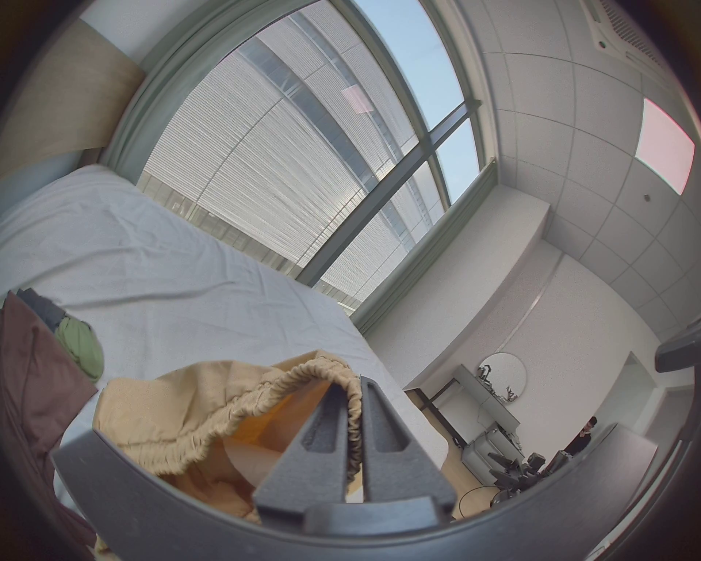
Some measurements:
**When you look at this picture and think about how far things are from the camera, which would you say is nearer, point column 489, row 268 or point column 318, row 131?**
Point column 318, row 131

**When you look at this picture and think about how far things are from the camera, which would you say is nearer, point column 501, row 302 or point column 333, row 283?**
Point column 333, row 283

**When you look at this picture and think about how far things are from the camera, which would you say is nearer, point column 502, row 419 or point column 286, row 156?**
Point column 286, row 156

